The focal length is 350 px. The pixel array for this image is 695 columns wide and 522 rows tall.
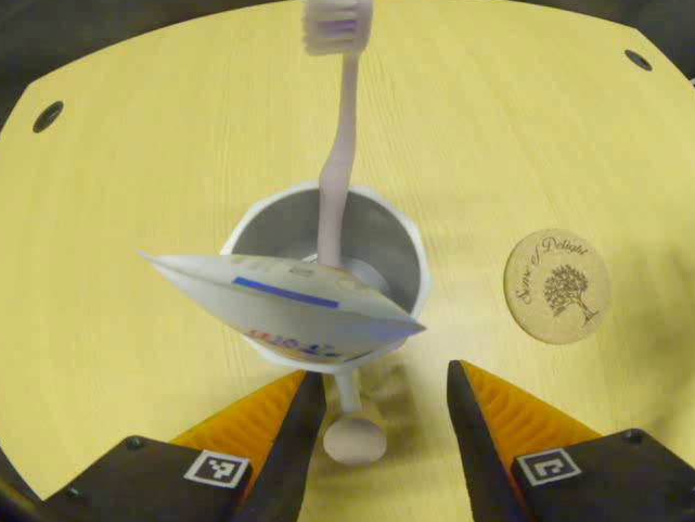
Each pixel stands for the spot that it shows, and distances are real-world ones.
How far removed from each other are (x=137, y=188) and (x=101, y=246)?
0.065 meters

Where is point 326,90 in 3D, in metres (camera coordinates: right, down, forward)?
(-0.023, -0.174, 0.277)

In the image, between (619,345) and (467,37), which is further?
(467,37)

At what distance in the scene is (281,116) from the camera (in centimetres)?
26.7

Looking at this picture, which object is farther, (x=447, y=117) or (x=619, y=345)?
(x=447, y=117)

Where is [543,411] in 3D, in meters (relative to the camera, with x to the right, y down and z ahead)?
(0.065, 0.063, 0.095)

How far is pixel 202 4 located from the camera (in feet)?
1.169

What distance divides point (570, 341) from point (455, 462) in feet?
0.409

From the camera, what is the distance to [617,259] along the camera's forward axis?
0.217 meters

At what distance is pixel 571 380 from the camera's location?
0.194m

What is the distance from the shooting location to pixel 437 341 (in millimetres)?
210

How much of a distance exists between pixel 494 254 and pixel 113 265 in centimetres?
29.4

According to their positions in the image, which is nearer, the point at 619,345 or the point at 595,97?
the point at 619,345

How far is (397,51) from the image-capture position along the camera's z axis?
0.972ft

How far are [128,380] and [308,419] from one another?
176 millimetres

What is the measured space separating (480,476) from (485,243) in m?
0.185

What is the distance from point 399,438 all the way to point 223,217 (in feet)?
0.689

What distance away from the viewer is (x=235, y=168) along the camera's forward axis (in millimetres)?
252

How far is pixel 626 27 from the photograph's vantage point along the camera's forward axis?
337mm

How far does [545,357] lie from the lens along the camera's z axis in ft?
0.658

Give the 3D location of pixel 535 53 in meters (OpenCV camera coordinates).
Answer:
(0.223, -0.282, 0.298)
